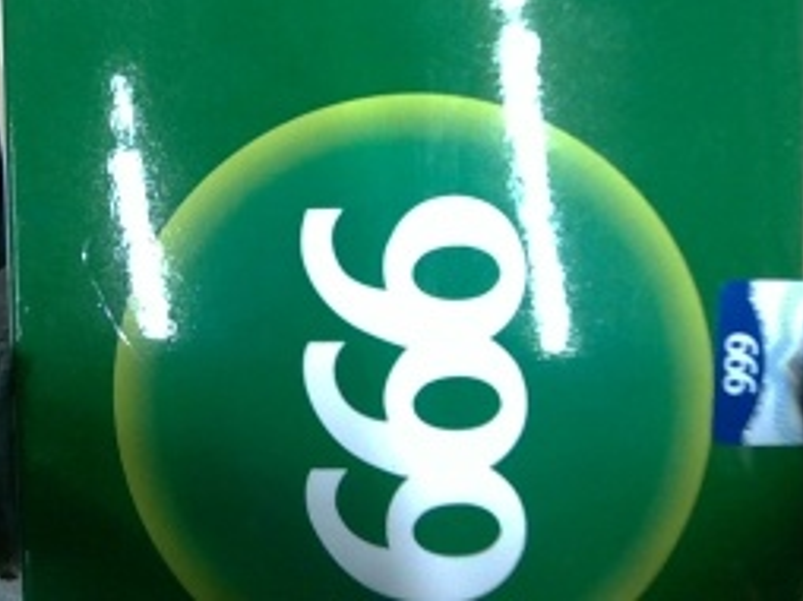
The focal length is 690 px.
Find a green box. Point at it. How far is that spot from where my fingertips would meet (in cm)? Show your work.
Where the fingertips would meet: pixel (369, 261), depth ≈ 11.2 cm
Green box: pixel (406, 143), depth ≈ 6.4 cm
Forward = object depth - fingertip depth = 6.4 - 11.2 = -4.8 cm
Right of the fingertips ≈ 0.0 cm
Down from the fingertips ≈ -1.4 cm
Distance = sqrt(forward^2 + right^2 + down^2) = sqrt((-4.8)^2 + 0.0^2 + (-1.4)^2) = 5.0 cm
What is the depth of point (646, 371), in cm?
6.6
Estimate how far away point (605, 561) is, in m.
0.067
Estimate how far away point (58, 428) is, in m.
0.068
